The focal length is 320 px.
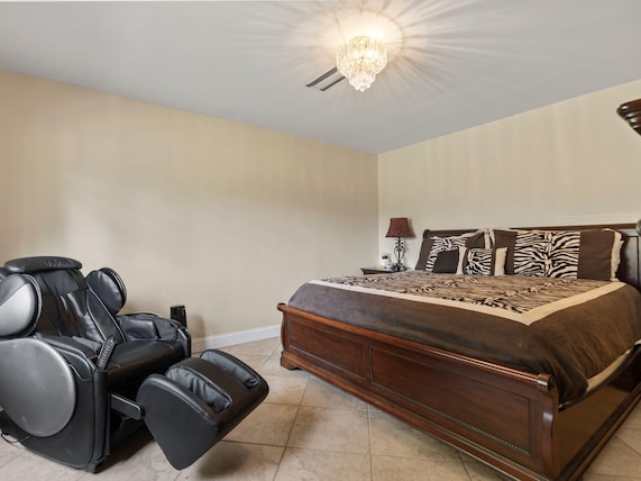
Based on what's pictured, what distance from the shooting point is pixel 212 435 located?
133 centimetres

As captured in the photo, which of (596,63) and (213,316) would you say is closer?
(596,63)

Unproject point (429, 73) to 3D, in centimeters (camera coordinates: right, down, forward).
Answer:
(84, -130, 256)

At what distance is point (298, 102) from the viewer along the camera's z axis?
9.90 feet

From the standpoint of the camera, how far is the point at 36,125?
2.44 metres

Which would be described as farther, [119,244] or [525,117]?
[525,117]

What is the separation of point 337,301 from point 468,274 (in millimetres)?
1498

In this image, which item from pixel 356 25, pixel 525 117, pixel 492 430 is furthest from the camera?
pixel 525 117

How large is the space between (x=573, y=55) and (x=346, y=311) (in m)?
2.40

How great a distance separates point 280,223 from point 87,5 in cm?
250

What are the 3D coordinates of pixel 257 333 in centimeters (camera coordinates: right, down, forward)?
(-71, 104, 360)

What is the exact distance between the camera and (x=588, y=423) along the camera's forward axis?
5.32 ft

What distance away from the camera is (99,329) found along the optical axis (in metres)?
2.07

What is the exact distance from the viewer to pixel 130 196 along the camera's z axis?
9.28 feet

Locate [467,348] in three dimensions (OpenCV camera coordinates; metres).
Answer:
(0.71, 0.52, 1.60)

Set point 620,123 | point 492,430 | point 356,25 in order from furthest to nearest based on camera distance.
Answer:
point 620,123, point 356,25, point 492,430

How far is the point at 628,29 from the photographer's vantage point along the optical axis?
6.86ft

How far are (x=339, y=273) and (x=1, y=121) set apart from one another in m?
3.61

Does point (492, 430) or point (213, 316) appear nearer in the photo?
point (492, 430)

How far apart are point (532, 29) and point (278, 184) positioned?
2599 millimetres

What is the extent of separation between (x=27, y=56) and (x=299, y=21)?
1.93m

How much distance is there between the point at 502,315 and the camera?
1.59m

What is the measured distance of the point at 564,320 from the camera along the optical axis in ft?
5.10
